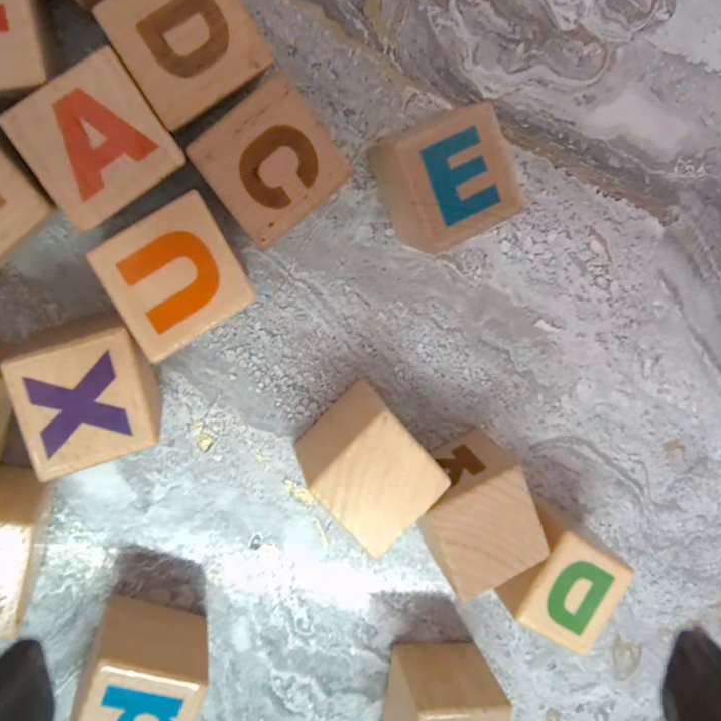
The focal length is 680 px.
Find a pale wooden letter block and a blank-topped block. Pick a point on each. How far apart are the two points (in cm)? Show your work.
Pale wooden letter block: pixel (143, 686), depth ≈ 17.4 cm
Blank-topped block: pixel (372, 476), depth ≈ 18.1 cm
Difference in the image plane ≈ 7.6 cm
Depth difference = 18.1 - 17.4 = 0.7 cm
Total distance = √(difference in the image plane² + depth difference²) = √(7.6² + 0.7²) = 7.6 cm
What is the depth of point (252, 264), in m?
0.196
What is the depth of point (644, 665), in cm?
25.0
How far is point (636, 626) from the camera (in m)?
0.246
